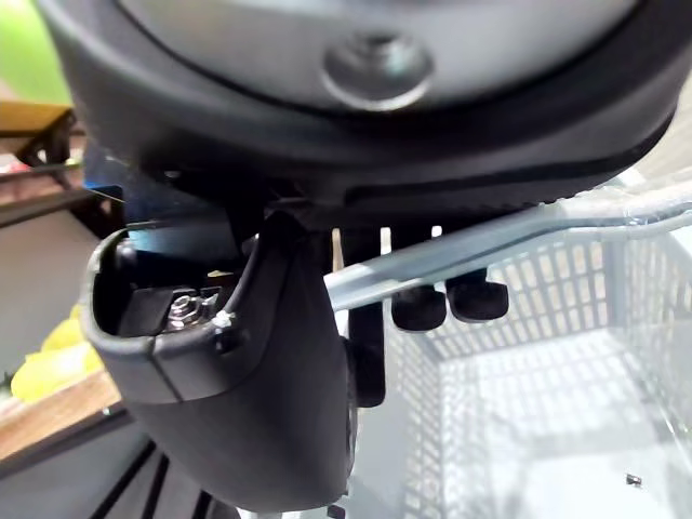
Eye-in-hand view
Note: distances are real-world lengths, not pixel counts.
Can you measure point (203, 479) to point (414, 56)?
8.3 cm
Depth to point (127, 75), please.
4.1 cm
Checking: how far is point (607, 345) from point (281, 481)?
37.3 cm
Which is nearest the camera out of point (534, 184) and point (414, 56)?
Point (414, 56)
